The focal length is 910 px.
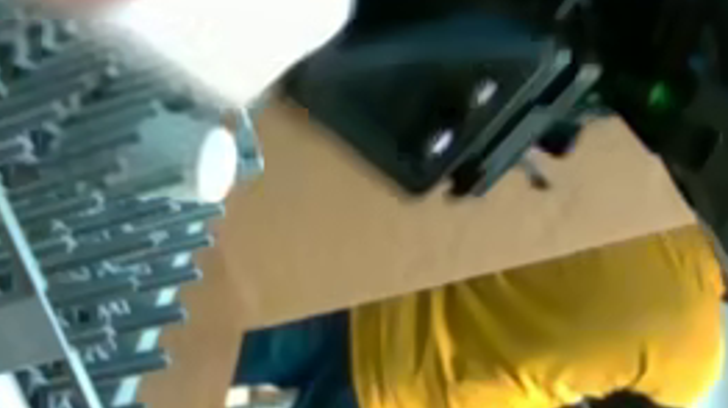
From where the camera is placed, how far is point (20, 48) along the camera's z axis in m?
0.57

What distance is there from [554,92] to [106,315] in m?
0.35

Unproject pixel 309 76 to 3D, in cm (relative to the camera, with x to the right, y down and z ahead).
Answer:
(-1.4, -3.3, 23.0)

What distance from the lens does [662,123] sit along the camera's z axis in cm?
34.9

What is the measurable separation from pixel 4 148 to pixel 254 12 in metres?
0.41

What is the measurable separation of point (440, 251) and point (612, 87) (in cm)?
66.9

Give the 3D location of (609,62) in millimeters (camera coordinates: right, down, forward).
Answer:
(89, -53, 347)

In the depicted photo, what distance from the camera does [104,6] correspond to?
165 mm

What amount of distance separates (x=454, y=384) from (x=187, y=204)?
137.3cm

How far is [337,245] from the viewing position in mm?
1006

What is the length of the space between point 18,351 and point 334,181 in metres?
0.61

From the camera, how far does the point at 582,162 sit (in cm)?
96.7

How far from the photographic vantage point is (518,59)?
25.6cm

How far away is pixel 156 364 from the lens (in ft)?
1.72

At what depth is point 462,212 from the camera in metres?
0.99

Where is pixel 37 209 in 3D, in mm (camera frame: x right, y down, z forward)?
(-203, 4, 539)

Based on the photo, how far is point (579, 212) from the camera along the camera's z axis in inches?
38.97

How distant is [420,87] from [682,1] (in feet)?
0.43
